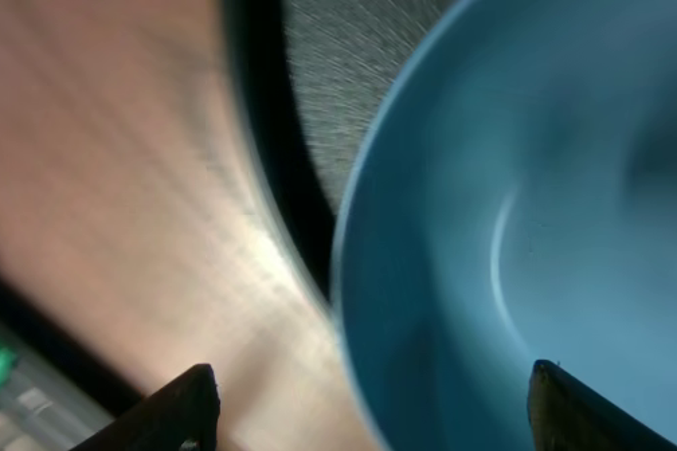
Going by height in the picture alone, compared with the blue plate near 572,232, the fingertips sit lower.
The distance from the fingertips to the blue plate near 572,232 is 89 mm.
